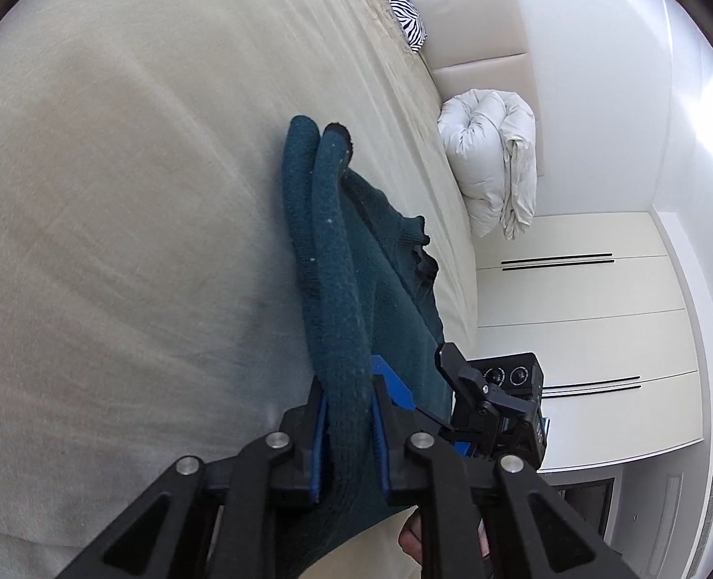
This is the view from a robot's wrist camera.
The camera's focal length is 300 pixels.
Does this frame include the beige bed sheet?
yes
